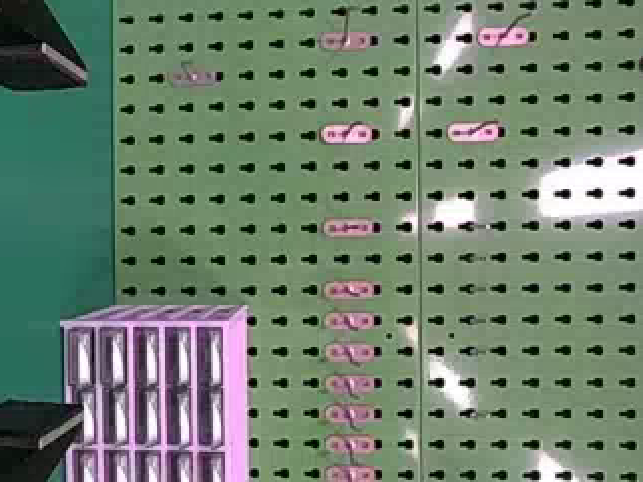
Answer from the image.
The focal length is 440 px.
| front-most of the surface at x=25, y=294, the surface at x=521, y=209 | the surface at x=25, y=294 |
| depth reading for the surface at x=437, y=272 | 70.3 cm |
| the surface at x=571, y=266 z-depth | 70.7 cm |
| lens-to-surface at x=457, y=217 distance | 70.3 cm |
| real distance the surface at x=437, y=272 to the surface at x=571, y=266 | 21.1 cm |
